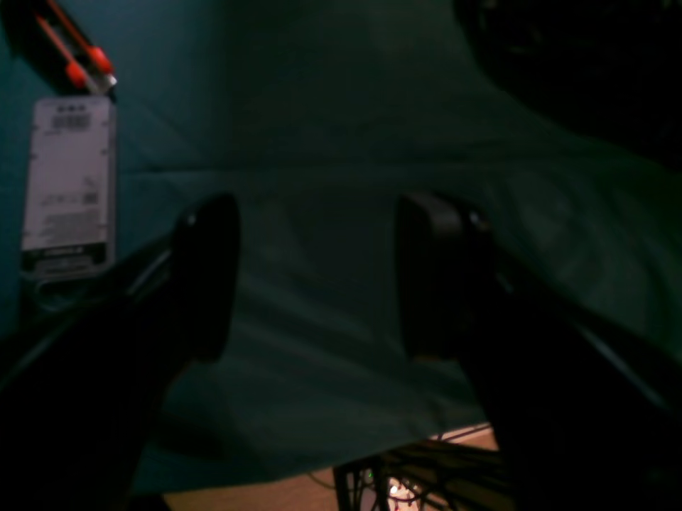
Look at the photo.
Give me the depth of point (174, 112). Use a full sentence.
The distance from the camera to point (174, 112) is 282 millimetres.
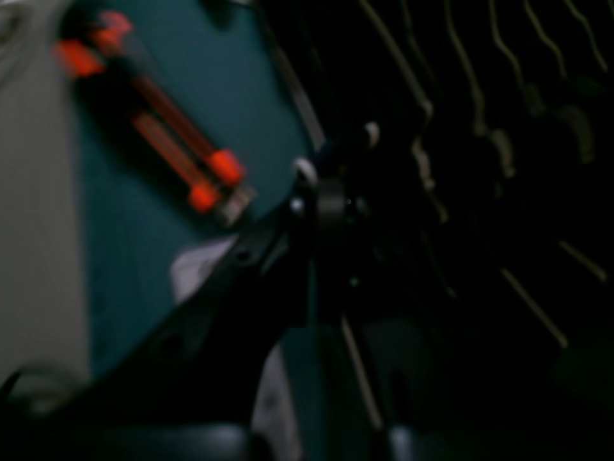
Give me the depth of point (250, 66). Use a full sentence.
The distance from the camera to point (250, 66) is 214 millimetres.
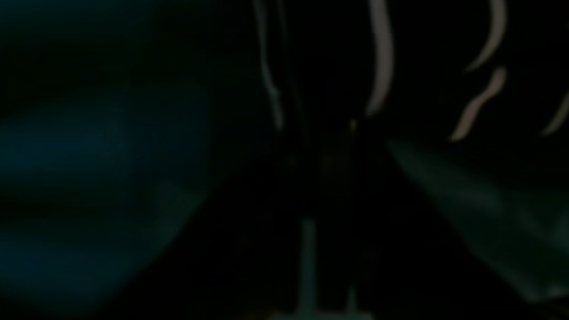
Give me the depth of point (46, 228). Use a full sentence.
The distance from the camera to point (46, 228) is 108 millimetres.
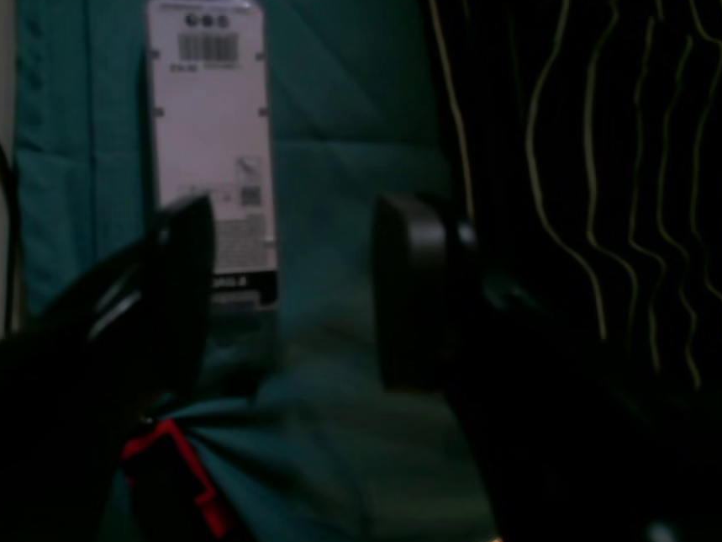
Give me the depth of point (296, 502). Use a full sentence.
The distance from the camera to point (296, 502) is 200 millimetres.
